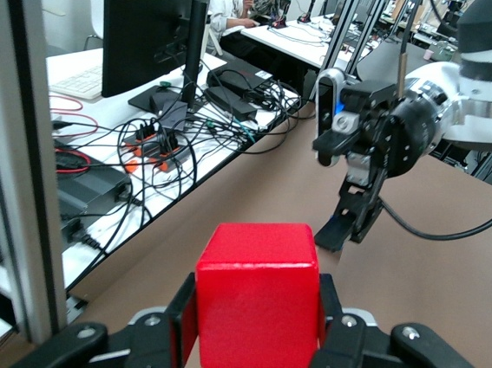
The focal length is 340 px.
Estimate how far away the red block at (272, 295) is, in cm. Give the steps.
Physical size ≈ 4.8 cm
Endpoints: (197, 295), (318, 295)
Size in pixels = 318 - 197 = 121 px
Distance from the camera = focal length · physical size / size in pixels = 340 · 4.8 / 121 = 13.5 cm
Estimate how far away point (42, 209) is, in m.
0.32
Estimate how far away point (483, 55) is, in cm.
34.9
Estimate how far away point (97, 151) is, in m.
0.79
